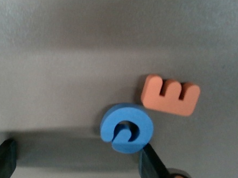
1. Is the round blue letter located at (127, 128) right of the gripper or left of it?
Right
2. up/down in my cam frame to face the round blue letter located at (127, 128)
Up
